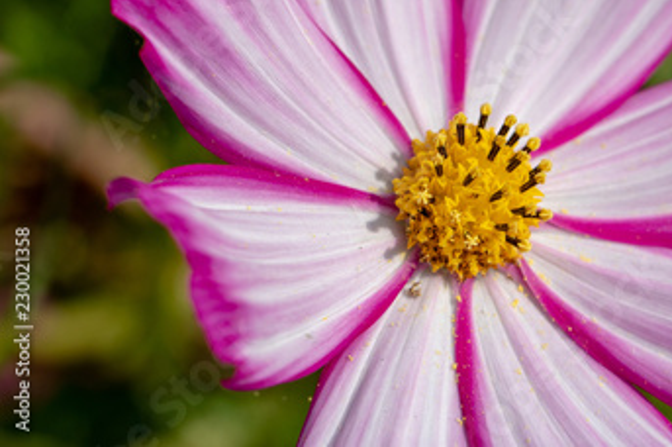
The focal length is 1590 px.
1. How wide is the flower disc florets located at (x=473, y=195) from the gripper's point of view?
Best guess: 1.2cm.
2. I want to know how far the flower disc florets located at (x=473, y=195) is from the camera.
Around 13.2cm.
